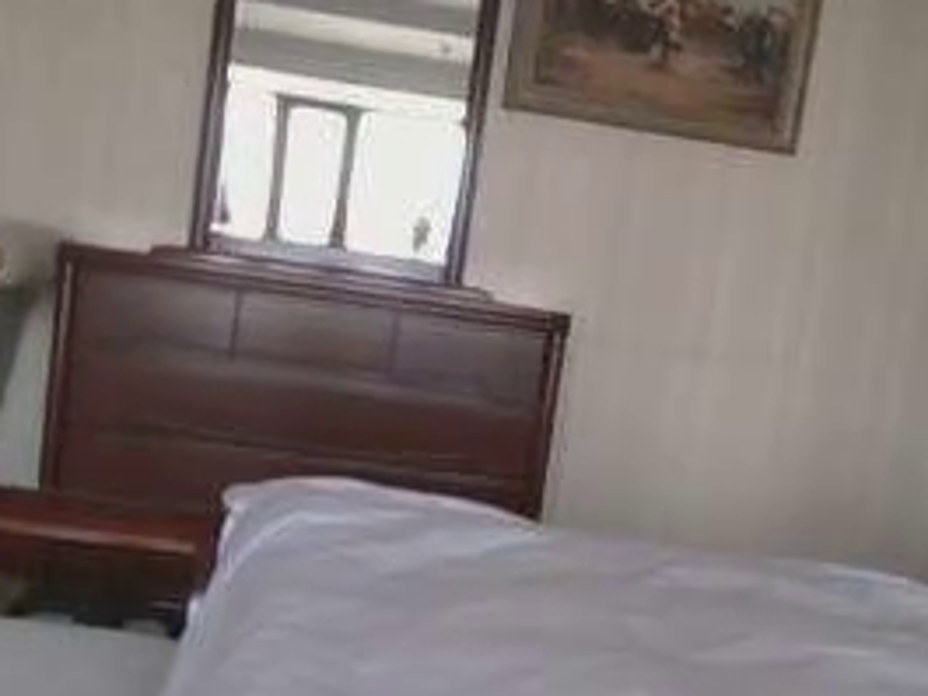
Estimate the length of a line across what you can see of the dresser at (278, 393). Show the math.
Real size ~ 113.3 cm
Edges: (54, 365), (551, 427)
Apparent size = sqrt((551 - 54)**2 + (427 - 365)**2) = 501 px
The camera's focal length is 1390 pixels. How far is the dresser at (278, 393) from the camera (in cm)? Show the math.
Distance from the camera = focal length * real size / apparent size = 1390 * 113.3 / 501 = 314.3 cm
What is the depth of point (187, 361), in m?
3.12
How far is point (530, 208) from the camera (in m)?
3.65
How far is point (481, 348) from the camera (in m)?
3.22
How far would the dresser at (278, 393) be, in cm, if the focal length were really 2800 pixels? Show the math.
Distance from the camera = focal length * real size / apparent size = 2800 * 113.3 / 501 = 633.2 cm
